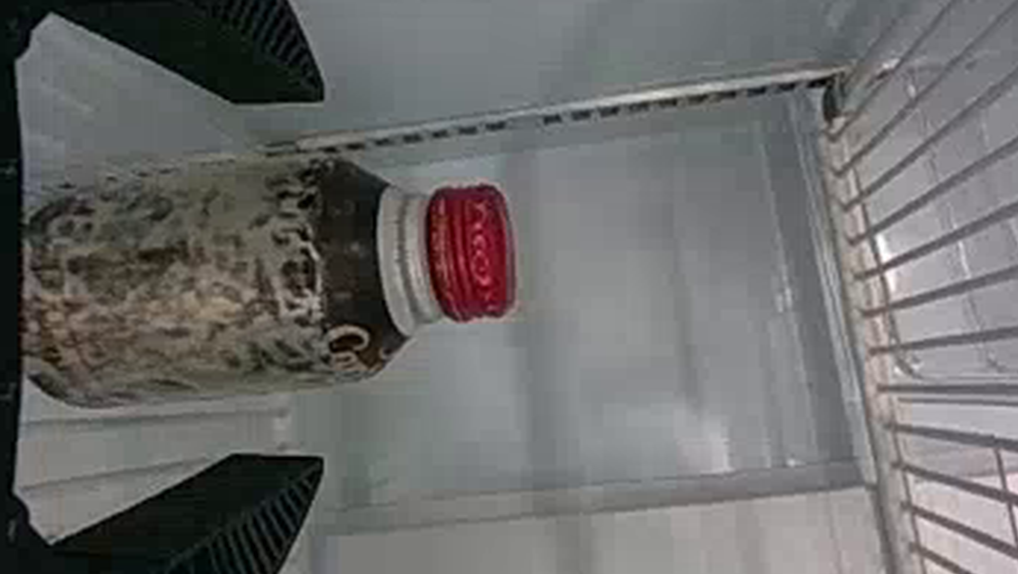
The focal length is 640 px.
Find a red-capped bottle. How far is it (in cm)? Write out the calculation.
Position in the image: (233, 278)
Opposite edges: (258, 164), (275, 390)
Span in pixels = √((275 − 258)² + (390 − 164)²) = 227 px
Real span ≈ 6.0 cm
Depth = focal length × real span ÷ span in pixels = 640 × 6.0 ÷ 227 = 16.9 cm
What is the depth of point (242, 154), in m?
0.299
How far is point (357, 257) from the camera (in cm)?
16.0
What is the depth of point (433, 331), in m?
0.327
